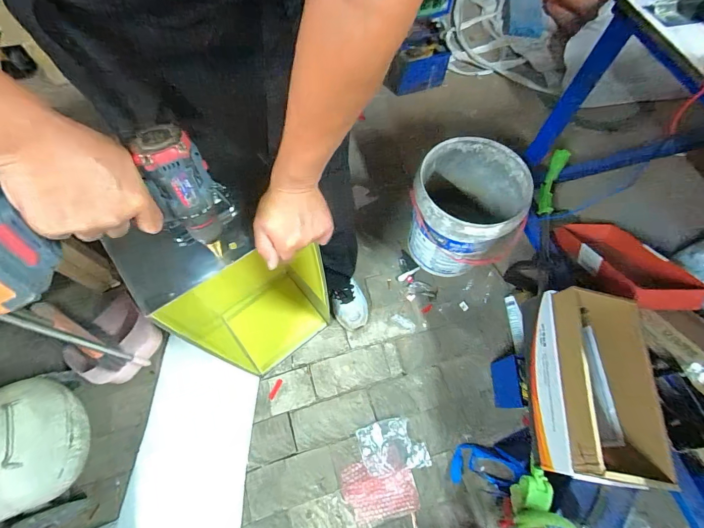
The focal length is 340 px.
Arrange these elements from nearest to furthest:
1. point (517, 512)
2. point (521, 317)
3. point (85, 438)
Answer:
point (517, 512) < point (85, 438) < point (521, 317)

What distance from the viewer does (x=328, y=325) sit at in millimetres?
1115

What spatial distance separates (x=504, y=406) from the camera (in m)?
1.017

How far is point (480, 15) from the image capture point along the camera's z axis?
72.50 inches

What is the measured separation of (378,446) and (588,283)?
810 millimetres

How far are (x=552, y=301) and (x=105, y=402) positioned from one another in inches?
49.84

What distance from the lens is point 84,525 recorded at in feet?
2.878

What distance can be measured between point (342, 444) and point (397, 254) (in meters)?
0.634

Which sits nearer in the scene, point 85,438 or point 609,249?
point 85,438

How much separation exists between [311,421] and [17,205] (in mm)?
894

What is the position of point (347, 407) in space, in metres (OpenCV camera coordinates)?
(-0.013, 0.428, 1.020)

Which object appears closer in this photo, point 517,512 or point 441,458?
point 517,512

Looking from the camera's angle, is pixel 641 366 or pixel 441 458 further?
pixel 441 458

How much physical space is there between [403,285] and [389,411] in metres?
0.408

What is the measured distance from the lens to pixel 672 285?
3.239 ft

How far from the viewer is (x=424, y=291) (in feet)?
3.873

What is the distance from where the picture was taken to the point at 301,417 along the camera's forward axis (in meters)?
1.007

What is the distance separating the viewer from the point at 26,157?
0.269 metres

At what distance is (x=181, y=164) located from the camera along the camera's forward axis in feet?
1.141

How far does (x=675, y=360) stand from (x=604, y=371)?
21.9cm

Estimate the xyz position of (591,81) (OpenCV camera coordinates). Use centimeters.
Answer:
(58.9, -45.0, 84.3)

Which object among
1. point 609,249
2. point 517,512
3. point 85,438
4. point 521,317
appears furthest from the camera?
point 609,249

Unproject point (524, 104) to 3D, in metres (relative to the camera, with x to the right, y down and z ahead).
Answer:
(0.845, -0.778, 1.674)
